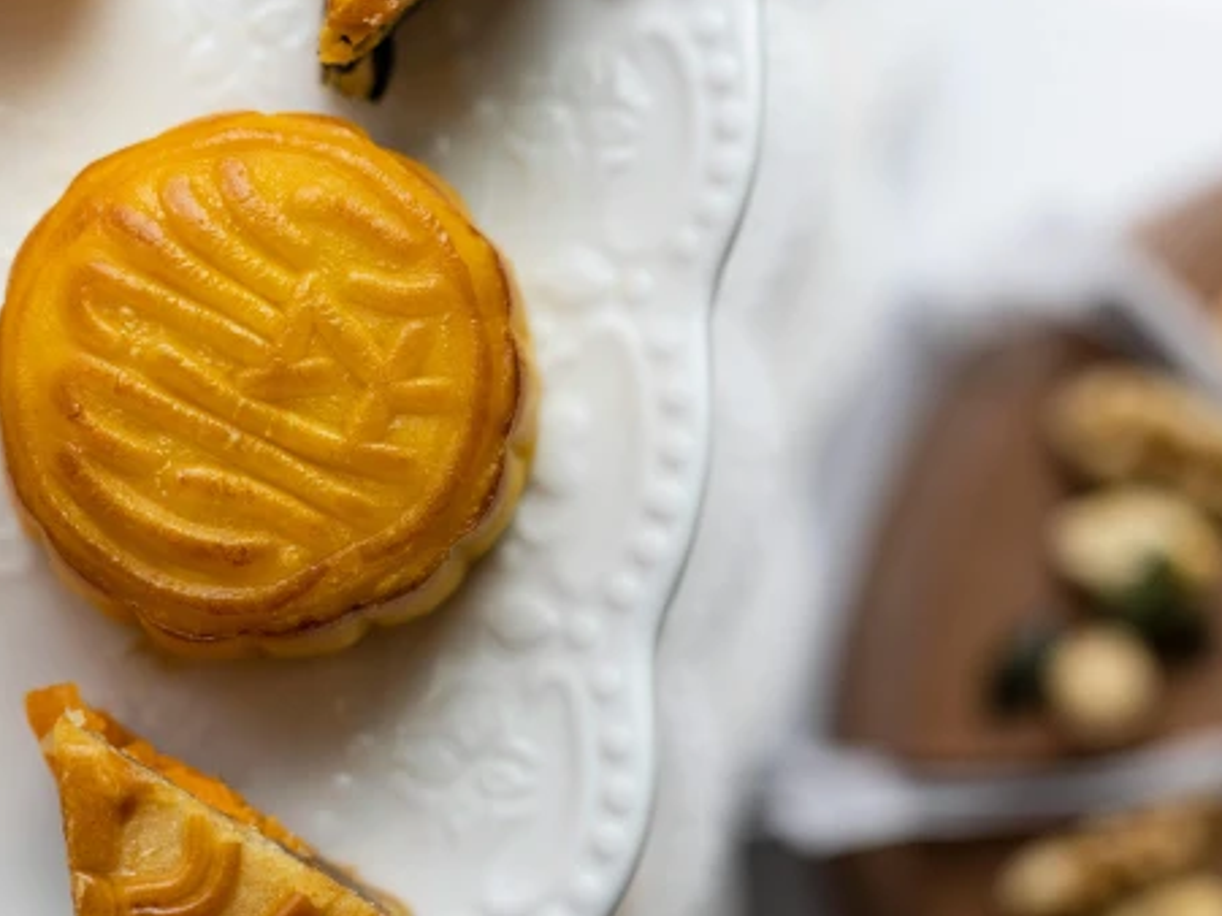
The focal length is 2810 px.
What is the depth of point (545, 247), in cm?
32.7
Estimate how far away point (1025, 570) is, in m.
0.435
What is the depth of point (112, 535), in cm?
31.5
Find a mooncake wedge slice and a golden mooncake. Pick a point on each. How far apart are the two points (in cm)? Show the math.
Mooncake wedge slice: at (196, 914), depth ≈ 31.5 cm
Golden mooncake: at (261, 386), depth ≈ 31.3 cm
Offset across the image ≈ 6.0 cm
Depth offset = 31.5 - 31.3 = 0.2 cm
Total distance = √(offset across the image² + depth offset²) = √(6.0² + 0.2²) = 6.0 cm
